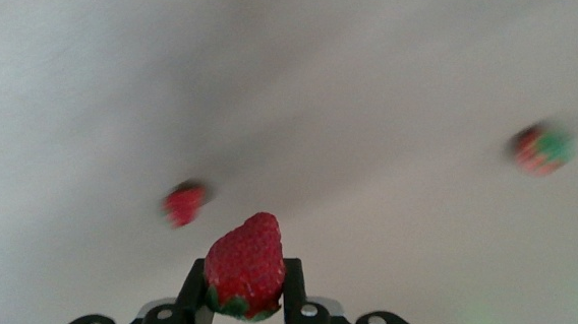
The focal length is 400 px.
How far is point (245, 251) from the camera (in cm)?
14.1
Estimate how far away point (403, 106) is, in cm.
29.3
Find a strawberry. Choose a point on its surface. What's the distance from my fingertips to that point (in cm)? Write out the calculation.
Where the fingertips would meet: at (247, 277), depth ≈ 16.4 cm
Strawberry: at (245, 266), depth ≈ 13.4 cm
Ahead = object depth - fingertip depth = 13.4 - 16.4 = -3.0 cm
Right of the fingertips ≈ 0.1 cm
Down from the fingertips ≈ -1.5 cm
Distance = √(ahead² + right² + down²) = √((-3.0)² + 0.1² + (-1.5)²) = 3.4 cm
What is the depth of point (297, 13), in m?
0.258
